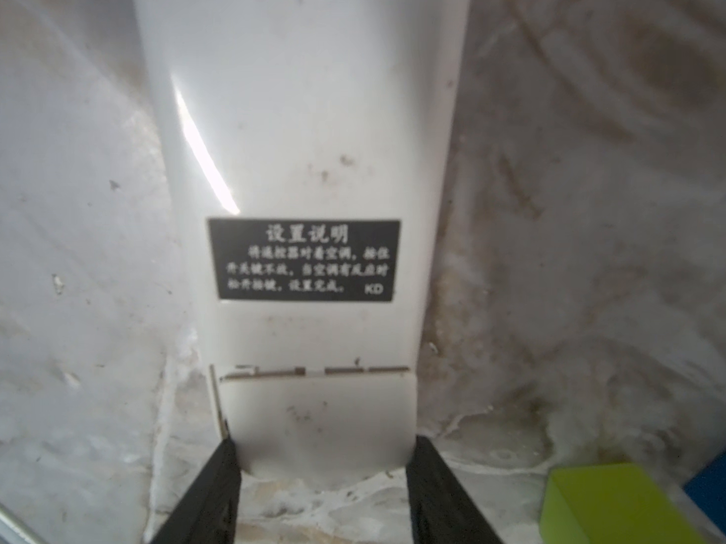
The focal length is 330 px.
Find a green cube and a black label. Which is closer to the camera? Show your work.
Green cube: pixel (611, 520), depth ≈ 10.0 cm
Black label: pixel (277, 260), depth ≈ 6.7 cm
Depths: 6.7 < 10.0
Closer to the camera: black label
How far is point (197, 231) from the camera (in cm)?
6.6
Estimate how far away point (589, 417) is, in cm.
10.7
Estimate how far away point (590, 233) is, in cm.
8.4
